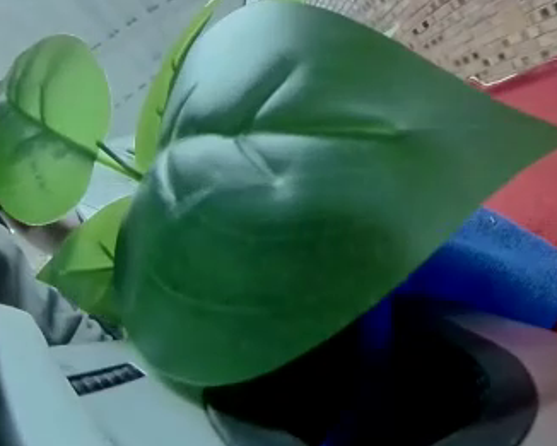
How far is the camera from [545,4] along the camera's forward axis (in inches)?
18.39

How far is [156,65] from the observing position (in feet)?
14.020

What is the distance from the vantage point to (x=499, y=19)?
2.392ft

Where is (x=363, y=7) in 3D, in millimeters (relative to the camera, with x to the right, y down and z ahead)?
(552, -1719, 1573)

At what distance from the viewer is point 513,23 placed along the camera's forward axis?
0.677 meters

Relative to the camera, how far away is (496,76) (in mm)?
983

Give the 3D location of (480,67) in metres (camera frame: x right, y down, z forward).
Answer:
(1.162, -0.927, 1.044)

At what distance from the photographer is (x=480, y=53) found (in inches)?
38.48

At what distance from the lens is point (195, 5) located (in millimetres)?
3005

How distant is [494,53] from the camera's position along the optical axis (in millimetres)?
897

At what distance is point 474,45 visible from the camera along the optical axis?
98.0cm

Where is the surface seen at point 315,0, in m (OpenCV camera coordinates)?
(0.198, -2.193, 2.050)
